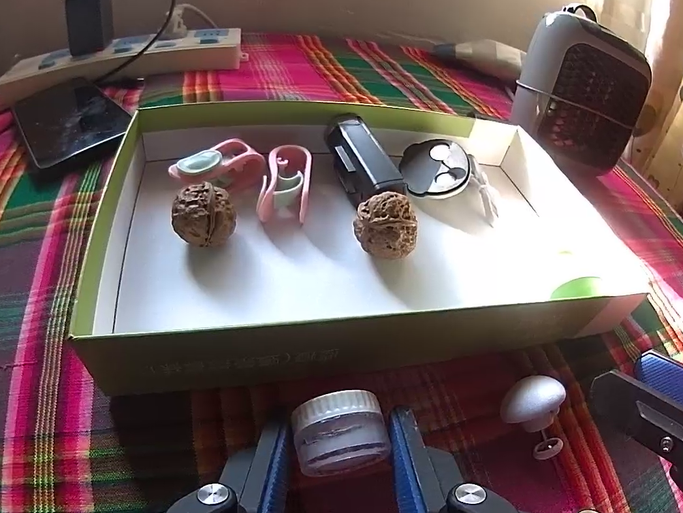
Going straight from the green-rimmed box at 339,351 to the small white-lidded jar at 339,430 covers 2.7 cm.
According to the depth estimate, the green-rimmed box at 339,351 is 12.4 cm from the camera.
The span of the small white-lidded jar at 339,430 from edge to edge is 2.6 cm.
